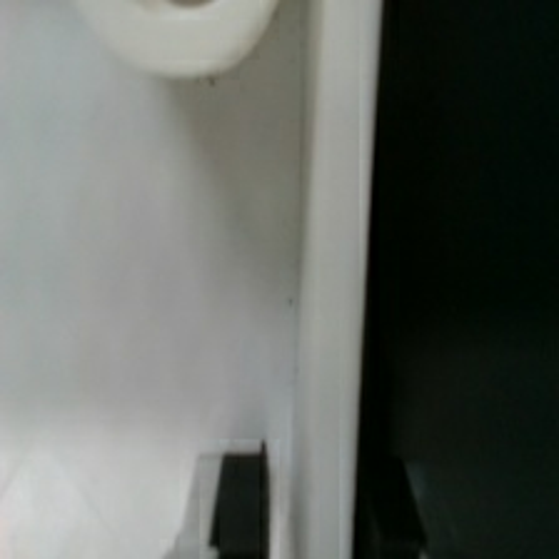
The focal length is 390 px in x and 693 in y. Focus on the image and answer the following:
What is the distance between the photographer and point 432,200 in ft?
0.27

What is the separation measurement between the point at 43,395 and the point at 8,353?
11 mm

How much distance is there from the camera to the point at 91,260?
0.08 meters

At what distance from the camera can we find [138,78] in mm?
74

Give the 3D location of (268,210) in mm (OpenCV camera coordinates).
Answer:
(-3, -7, 78)

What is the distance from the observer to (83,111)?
7.5 centimetres

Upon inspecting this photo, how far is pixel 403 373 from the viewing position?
79mm

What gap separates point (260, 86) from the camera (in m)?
0.07

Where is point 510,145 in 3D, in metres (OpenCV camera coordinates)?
(0.046, -0.015, 0.081)

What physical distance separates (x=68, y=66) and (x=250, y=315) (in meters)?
0.04

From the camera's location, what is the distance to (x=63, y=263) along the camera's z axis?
0.08 meters

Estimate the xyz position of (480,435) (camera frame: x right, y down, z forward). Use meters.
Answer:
(0.043, 0.020, 0.086)

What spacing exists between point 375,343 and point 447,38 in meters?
0.04

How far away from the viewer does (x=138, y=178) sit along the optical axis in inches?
3.02

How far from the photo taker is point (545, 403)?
0.09 metres

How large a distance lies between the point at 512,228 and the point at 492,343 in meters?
0.01

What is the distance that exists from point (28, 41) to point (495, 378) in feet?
0.34
